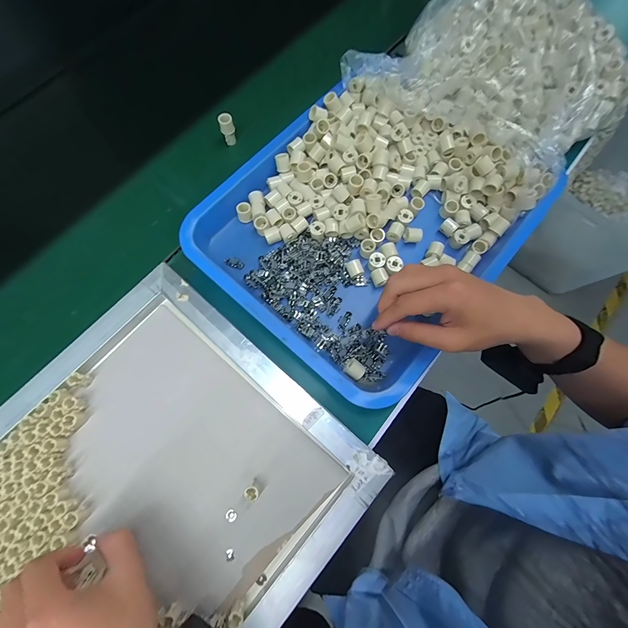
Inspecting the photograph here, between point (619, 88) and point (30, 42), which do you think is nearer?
point (619, 88)

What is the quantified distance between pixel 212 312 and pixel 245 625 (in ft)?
1.02

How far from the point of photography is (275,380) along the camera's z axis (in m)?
0.35

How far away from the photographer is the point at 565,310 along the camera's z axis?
4.563 feet

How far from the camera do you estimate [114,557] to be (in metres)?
0.26

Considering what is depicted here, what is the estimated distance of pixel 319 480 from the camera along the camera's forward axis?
34.4 centimetres

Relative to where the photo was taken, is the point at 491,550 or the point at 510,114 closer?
the point at 491,550

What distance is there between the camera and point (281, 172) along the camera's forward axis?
1.425ft

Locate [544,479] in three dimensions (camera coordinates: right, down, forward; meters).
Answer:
(0.229, 0.165, 0.309)

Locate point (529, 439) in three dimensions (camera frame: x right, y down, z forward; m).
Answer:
(0.262, 0.152, 0.376)

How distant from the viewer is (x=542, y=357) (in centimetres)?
31.9

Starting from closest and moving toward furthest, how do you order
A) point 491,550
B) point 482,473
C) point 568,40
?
1. point 491,550
2. point 482,473
3. point 568,40

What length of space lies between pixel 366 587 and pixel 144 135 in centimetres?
93.0

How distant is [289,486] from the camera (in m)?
0.34

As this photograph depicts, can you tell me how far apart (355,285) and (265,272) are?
117mm

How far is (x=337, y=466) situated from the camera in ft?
1.13

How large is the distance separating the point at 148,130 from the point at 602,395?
91.4 cm

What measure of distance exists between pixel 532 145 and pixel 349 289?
0.918 ft

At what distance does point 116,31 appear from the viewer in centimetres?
60.1

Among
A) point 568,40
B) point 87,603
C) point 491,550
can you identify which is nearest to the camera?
point 87,603

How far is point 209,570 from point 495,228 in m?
0.52

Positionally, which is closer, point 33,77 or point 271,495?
point 271,495

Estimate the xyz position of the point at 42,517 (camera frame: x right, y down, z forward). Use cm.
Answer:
(-27.3, 20.5, 31.2)
